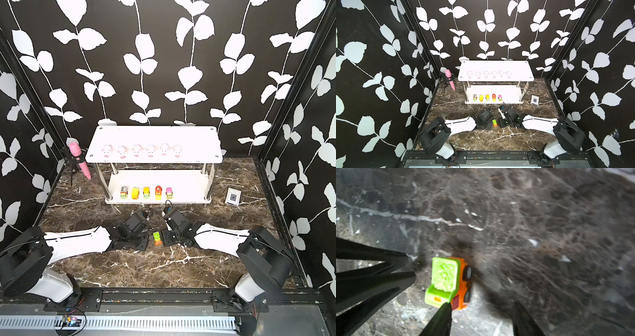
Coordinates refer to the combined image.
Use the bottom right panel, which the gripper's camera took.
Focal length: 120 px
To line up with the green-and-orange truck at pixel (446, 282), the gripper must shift left.
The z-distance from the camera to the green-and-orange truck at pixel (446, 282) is 11 cm.
